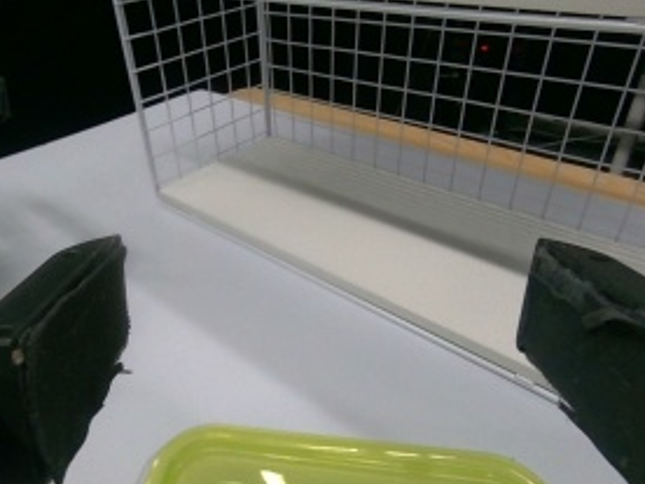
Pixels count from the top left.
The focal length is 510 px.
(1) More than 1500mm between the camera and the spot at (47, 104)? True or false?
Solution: False.
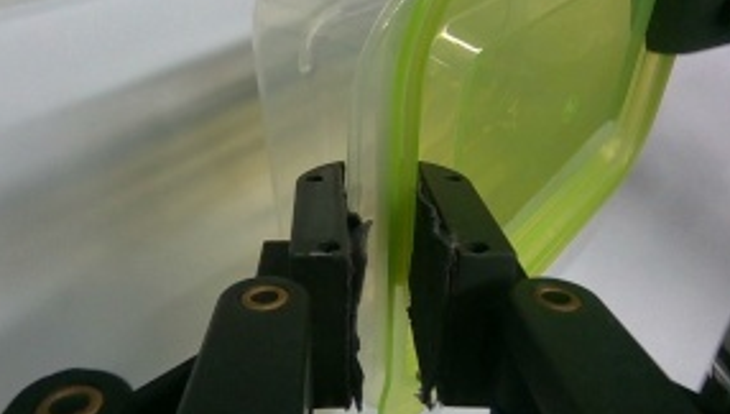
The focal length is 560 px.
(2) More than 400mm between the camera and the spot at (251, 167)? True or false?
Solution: False.
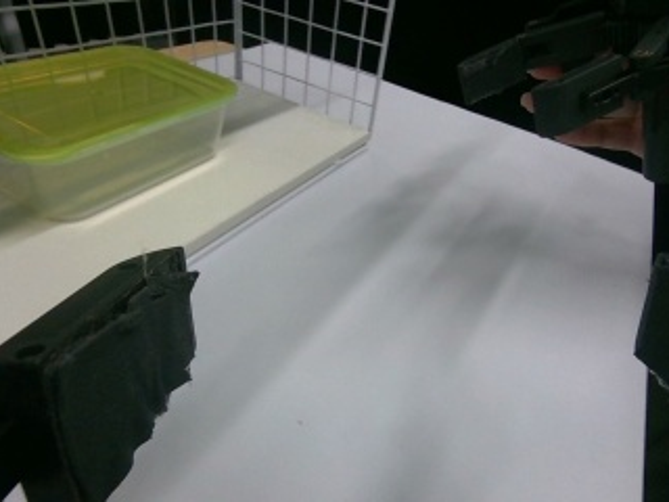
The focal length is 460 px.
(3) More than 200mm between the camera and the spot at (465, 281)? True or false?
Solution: True.
